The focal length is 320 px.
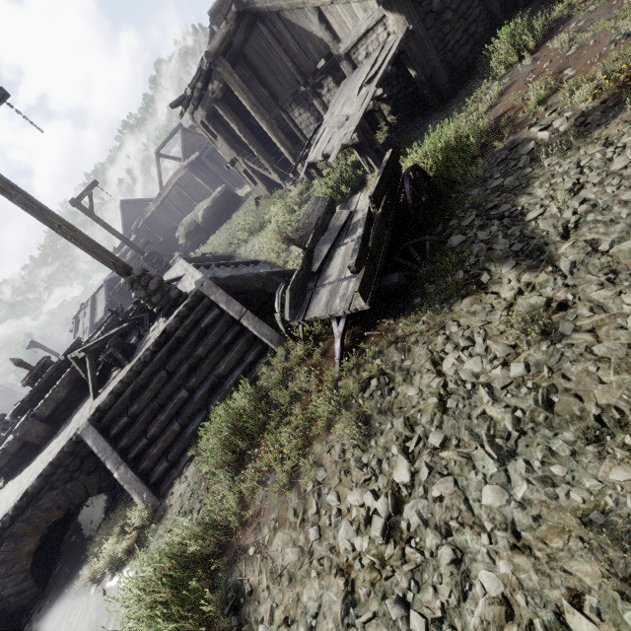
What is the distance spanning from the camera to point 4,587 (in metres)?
6.24

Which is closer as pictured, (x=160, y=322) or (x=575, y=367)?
(x=575, y=367)

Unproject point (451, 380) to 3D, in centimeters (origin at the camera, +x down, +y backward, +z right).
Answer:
(66, -320, 138)

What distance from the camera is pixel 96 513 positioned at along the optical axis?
24.0 feet

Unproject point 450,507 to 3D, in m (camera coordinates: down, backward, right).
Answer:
(1.54, -2.54, 1.08)

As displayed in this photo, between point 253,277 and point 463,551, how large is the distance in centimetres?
609

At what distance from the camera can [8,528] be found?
6.11 m

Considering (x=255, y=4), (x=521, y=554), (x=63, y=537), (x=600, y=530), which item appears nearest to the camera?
(x=600, y=530)

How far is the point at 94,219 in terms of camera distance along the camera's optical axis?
14.4 meters

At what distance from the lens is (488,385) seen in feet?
9.62

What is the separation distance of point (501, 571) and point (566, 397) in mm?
1330

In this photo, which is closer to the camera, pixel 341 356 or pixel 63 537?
pixel 341 356

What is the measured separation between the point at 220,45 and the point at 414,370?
12.2 m

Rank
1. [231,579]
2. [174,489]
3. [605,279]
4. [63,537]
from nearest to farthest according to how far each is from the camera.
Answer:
[605,279] < [231,579] < [174,489] < [63,537]

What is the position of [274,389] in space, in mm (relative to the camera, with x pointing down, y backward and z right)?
(1218, -5164, -670)

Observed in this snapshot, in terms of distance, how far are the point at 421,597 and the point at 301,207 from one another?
11.1 meters

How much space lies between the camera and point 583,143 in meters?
3.99

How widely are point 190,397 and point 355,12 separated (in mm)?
10409

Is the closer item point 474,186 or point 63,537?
point 474,186

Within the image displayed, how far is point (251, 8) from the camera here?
33.3 feet

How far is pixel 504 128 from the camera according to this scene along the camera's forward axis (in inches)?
214

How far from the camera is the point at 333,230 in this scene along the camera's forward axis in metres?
5.75

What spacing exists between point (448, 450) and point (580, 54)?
6877mm
